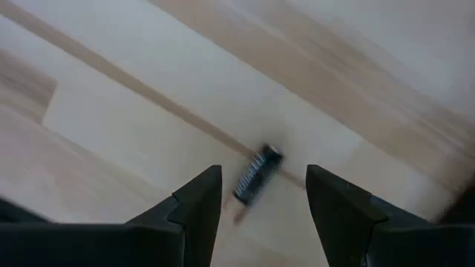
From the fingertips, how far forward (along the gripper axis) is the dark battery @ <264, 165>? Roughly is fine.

2 cm

